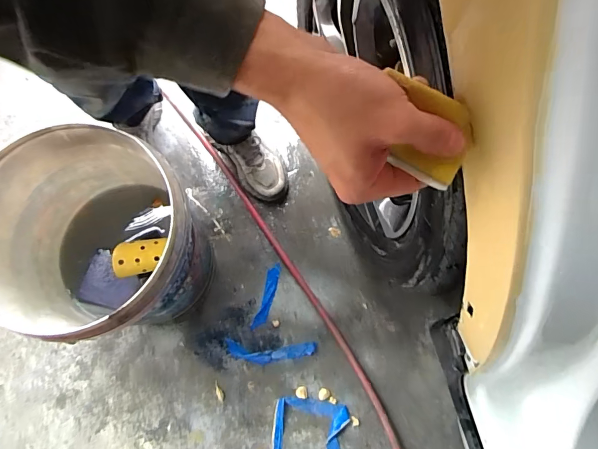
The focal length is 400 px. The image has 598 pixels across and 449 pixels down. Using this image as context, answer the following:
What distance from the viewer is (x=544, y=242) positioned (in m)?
0.240

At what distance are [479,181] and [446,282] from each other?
10.73 inches

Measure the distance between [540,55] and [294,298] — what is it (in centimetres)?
72.5

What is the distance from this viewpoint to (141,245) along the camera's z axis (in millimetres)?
716

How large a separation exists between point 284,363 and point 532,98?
0.734m

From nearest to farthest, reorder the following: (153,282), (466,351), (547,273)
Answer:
(547,273) < (466,351) < (153,282)

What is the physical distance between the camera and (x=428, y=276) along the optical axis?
516 millimetres

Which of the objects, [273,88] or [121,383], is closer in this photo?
[273,88]

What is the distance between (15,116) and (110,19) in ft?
3.244

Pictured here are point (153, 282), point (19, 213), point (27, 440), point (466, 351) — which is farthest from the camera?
point (27, 440)

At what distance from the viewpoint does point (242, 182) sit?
91.5 centimetres

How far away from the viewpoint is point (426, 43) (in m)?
0.361

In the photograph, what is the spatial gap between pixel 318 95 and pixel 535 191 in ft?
0.443

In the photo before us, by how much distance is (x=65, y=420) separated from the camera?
2.589 feet

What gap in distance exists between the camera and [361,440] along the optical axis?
0.792 m

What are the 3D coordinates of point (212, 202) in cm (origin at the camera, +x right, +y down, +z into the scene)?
(-19.8, -5.1, 91.6)

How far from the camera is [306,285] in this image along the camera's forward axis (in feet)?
2.857

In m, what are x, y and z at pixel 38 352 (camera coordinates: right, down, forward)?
(-0.536, 0.263, 0.821)

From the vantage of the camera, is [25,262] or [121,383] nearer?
[25,262]

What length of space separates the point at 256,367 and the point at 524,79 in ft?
2.475

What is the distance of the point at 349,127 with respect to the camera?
208 millimetres

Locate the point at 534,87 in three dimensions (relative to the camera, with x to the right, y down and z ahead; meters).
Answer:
(0.118, -0.068, 0.199)

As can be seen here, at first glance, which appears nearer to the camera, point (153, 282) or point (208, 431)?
point (153, 282)
